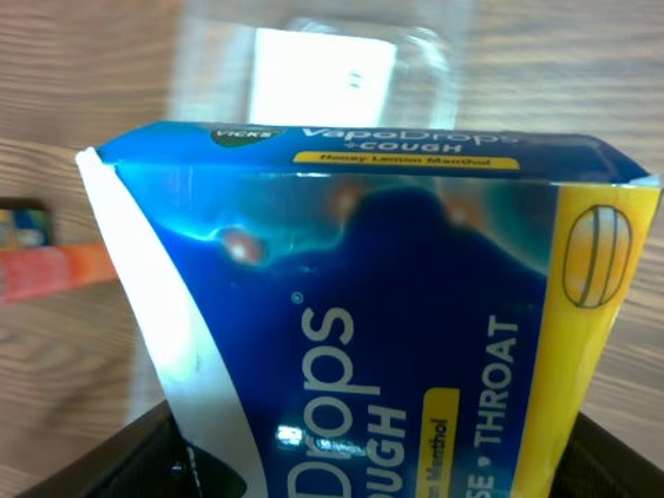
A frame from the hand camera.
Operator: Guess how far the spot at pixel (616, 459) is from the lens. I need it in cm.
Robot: 6.0
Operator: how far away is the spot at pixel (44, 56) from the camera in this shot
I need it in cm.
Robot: 36.5
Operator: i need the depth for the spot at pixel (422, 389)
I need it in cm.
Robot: 6.0
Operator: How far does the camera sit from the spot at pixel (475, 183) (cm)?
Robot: 4.9
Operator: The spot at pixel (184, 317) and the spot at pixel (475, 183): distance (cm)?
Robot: 4.2
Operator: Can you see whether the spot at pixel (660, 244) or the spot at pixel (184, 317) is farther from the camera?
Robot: spot at pixel (660, 244)
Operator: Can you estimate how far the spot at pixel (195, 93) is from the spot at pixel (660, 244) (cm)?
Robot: 32.8
